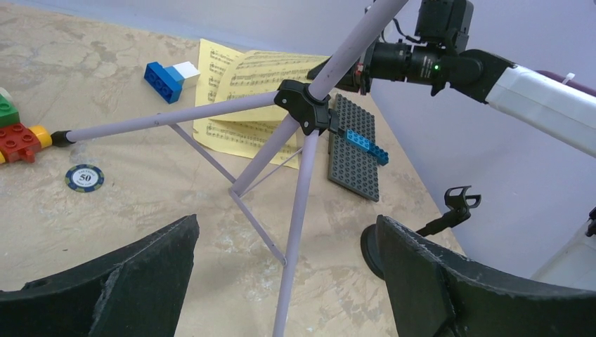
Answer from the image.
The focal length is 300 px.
Prompt: For this image, determine the depth of the poker chip at (85, 177). Give it in m. Leave out the unit.
Response: 0.377

Prompt: What is the Euclidean distance between the surface at (429, 192) and the poker chip at (85, 177), in m? Leave out the unit.
Response: 0.782

Prompt: Tell me how far into the scene the surface at (247, 90) sits, measured from the camera. Give it in m. Leave out the unit.
Response: 0.550

